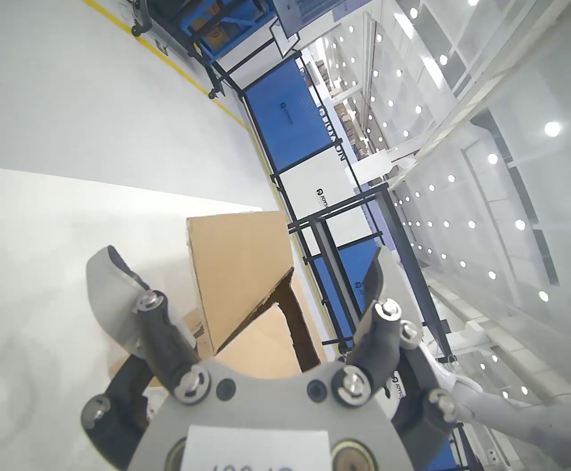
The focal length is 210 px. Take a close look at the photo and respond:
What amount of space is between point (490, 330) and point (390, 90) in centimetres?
535.7

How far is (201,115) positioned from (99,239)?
2266 mm

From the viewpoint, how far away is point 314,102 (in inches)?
120.93

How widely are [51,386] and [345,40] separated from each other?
213.10 inches

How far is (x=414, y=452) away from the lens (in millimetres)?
54

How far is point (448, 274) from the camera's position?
5042 millimetres

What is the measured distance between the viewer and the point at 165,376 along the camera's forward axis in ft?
0.210

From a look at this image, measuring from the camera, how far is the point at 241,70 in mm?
3197

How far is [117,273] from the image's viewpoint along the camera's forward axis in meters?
0.082

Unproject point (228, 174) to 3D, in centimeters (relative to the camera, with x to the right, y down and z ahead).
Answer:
(-45.6, -67.4, 219.9)

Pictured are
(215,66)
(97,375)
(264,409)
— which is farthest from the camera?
(215,66)

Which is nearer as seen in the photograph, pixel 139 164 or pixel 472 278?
pixel 139 164

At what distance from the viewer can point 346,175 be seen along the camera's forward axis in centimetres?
296.2

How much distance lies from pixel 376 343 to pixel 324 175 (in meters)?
3.241

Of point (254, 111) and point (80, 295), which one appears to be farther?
point (254, 111)

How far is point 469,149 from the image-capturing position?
13.078 ft

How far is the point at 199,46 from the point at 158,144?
6.360 ft

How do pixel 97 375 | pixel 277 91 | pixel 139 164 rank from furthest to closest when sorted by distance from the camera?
pixel 277 91 → pixel 139 164 → pixel 97 375

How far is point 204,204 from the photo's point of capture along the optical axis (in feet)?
1.728

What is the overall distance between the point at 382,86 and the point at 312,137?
9.651 ft

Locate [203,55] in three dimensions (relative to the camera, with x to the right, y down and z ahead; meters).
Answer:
(-0.822, -2.179, 2.411)

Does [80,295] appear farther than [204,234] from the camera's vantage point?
Yes

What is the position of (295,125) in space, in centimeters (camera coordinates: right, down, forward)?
(35.0, -172.8, 319.3)
